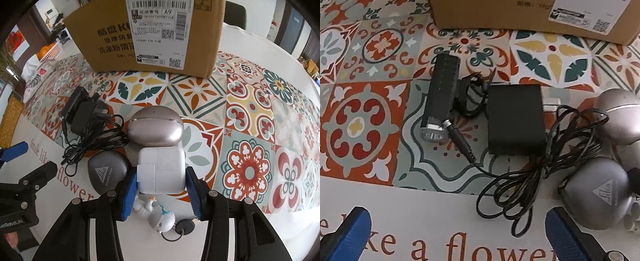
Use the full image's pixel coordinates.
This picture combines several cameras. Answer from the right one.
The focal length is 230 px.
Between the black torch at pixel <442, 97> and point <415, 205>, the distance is 8.6 centimeters.
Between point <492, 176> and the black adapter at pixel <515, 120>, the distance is 4.4 centimeters.
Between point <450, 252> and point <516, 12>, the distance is 22.0 centimeters.
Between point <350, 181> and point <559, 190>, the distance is 17.2 centimeters.
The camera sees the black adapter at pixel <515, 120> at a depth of 16.3 centimeters.
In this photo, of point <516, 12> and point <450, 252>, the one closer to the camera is point <450, 252>.
